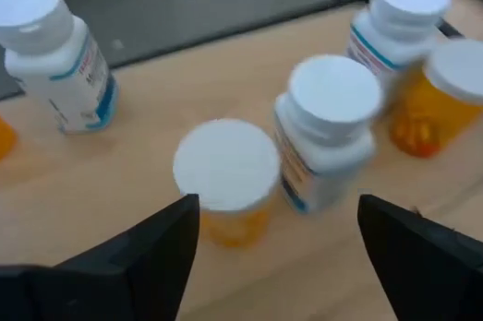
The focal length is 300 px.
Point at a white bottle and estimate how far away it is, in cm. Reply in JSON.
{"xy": [55, 64], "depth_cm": 16.5}
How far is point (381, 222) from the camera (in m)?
0.090
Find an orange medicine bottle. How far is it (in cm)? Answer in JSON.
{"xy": [468, 77], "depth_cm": 15.5}
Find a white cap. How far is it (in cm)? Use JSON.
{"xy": [25, 15], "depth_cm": 15.0}
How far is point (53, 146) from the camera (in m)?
0.206
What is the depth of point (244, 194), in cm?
11.9
